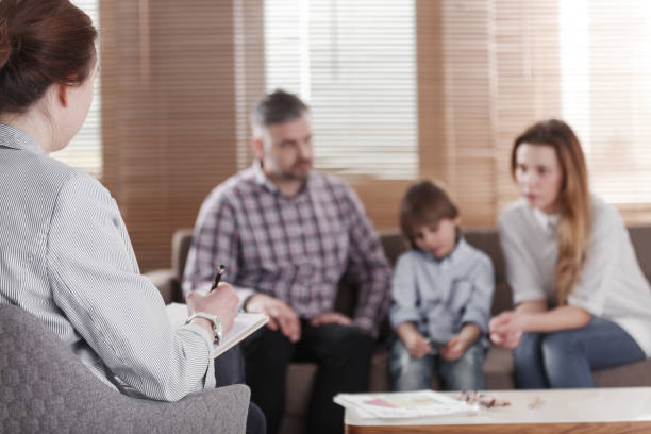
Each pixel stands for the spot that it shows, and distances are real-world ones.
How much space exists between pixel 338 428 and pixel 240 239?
108cm

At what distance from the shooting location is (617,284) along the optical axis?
474 centimetres

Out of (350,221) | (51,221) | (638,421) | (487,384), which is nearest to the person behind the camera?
(51,221)

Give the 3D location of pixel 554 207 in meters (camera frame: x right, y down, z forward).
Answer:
(0.79, -0.03, 4.95)

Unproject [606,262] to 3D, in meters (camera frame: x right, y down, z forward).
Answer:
(0.90, 0.15, 4.59)

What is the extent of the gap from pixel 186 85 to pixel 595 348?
247cm

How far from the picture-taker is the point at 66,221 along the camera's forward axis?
6.57 ft

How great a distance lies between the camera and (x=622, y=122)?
6219 mm

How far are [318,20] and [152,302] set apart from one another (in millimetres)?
4195

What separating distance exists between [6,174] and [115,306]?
25 cm

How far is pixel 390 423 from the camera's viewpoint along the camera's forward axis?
3.10 metres

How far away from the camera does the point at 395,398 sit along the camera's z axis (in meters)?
3.51

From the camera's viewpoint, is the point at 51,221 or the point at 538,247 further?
the point at 538,247

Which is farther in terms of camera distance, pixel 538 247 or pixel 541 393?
pixel 538 247

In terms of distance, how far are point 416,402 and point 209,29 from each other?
315 centimetres

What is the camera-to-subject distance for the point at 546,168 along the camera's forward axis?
15.6 ft

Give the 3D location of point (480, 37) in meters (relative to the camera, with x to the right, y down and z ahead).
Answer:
(0.67, -0.78, 6.21)

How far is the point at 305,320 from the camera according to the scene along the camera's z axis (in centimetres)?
511

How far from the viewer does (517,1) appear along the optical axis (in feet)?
20.3

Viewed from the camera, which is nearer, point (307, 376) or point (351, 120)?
point (307, 376)

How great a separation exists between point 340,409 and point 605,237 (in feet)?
3.39

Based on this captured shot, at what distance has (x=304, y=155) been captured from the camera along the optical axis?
5137 millimetres

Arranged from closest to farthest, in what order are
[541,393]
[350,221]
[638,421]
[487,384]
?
[638,421] → [541,393] → [487,384] → [350,221]
